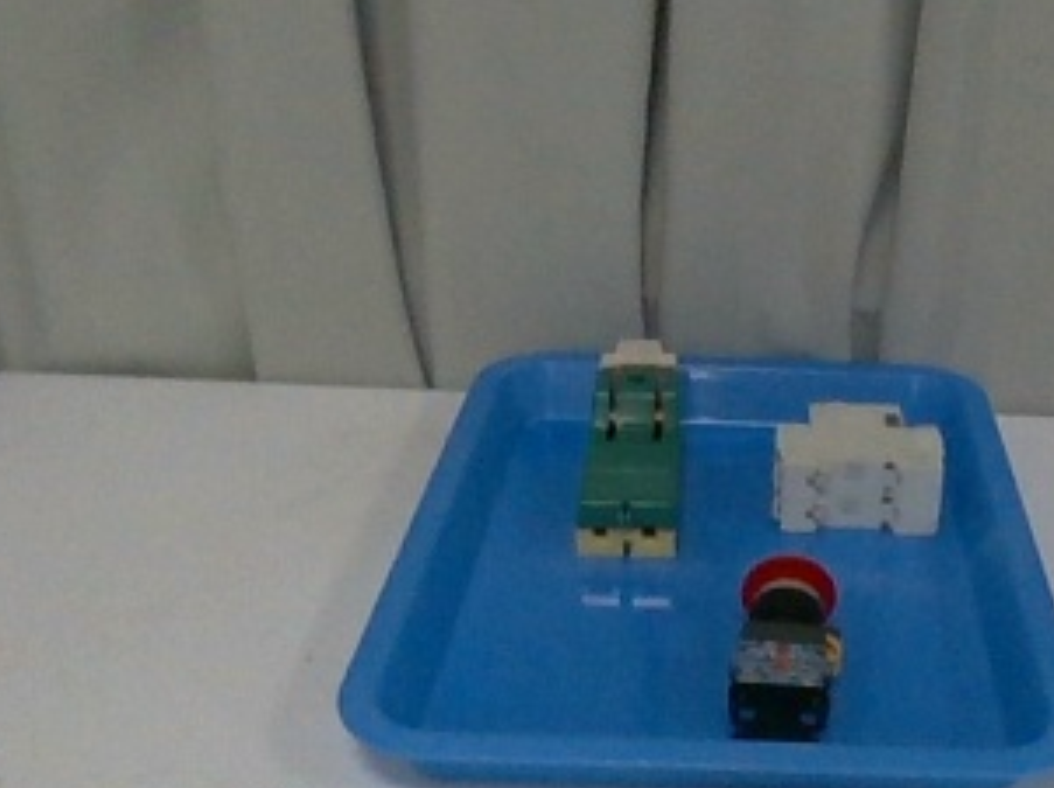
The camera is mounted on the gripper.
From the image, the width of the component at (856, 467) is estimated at 75 mm.
